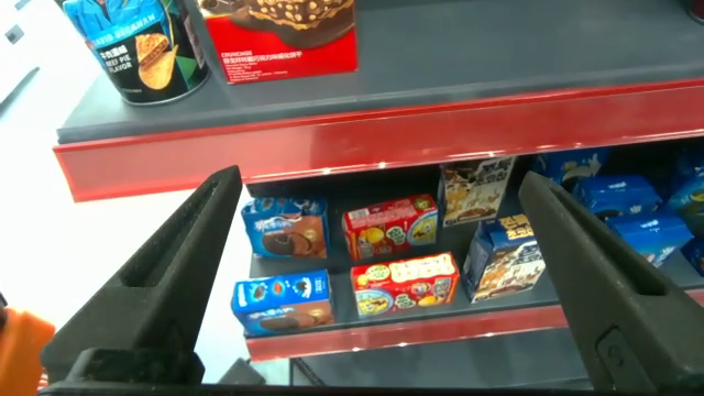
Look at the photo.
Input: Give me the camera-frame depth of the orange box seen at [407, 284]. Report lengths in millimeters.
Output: About 486 millimeters.
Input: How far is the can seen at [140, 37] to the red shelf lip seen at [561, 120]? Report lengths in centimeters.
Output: Straight line: 27 centimeters.
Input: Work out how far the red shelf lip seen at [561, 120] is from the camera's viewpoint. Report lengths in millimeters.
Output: I'd estimate 237 millimeters.
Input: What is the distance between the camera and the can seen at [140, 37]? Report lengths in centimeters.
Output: 21 centimeters or so.
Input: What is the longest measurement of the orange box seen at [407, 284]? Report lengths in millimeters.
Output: I make the orange box seen at [407, 284] about 142 millimeters.
